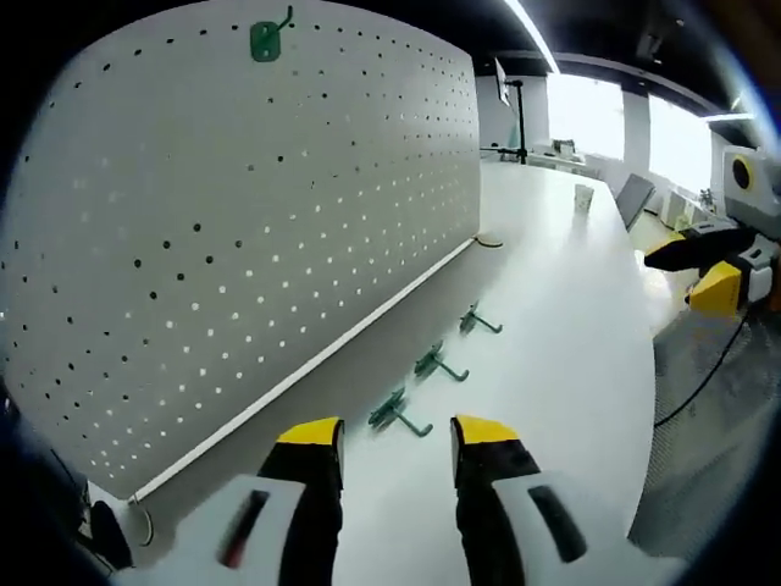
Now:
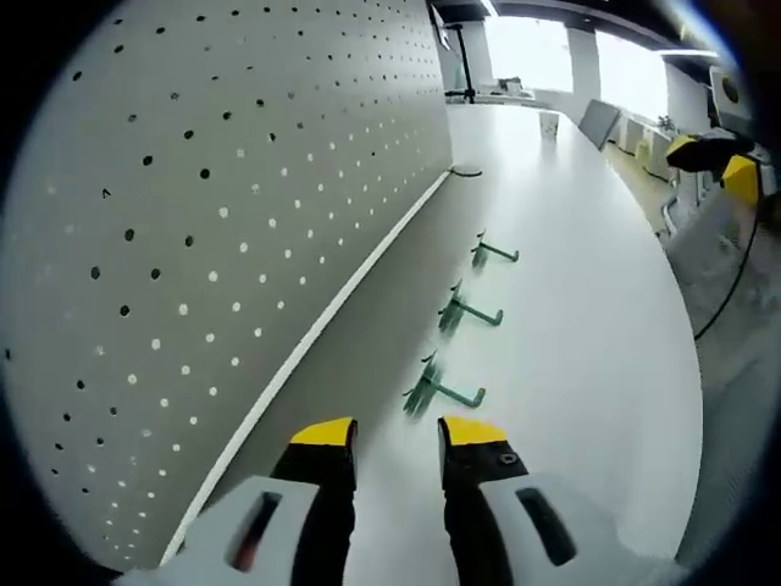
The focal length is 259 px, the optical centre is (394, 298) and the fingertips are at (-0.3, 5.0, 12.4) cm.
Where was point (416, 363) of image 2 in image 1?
[386, 393]
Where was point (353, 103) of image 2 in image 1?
[386, 158]
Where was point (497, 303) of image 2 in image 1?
[467, 364]
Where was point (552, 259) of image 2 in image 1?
[531, 336]
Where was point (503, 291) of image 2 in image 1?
[477, 356]
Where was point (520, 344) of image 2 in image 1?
[474, 400]
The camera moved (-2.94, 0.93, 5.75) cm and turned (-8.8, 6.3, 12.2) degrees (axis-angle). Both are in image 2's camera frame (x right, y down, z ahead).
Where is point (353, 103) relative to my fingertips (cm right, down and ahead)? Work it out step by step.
Same point in image 1: (386, 158)
Lens distortion: too large to triangulate
Depth by eye ≈ 17.2 cm
Right of the camera ≈ -3.5 cm
Down from the camera ≈ -16.6 cm
From the fingertips = (right, down, depth) − fingertips = (-3.5, -16.6, 17.2) − (-0.3, 5.0, 12.4) = (-3.2, -21.6, 4.8) cm
Between the fingers? no
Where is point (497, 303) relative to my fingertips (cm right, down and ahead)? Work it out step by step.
Same point in image 1: (467, 364)
Lens distortion: small
Without the rotation = (467, 364) rotated by (8.8, -6.3, -12.2) degrees = (443, 309)
Shift in x = 443 − 497 = -54 px
Pixels from centre = 443 − 394 = 49 px
Depth = (focal length × move right − pixels from centre × move ahead) ÷ shift = (259 × (-2.94) − 49 × 5.75) ÷ (-54) = (-761.46 − 281.75) ÷ (-54) = -1043.21 ÷ (-54) = 19.3 cm
Right of the camera ≈ 8.1 cm
Down from the camera ≈ 0.4 cm
From the fingertips = (right, down, depth) − fingertips = (8.1, 0.4, 19.3) − (-0.3, 5.0, 12.4) = (8.4, -4.6, 6.9) cm
Between the fingers? no
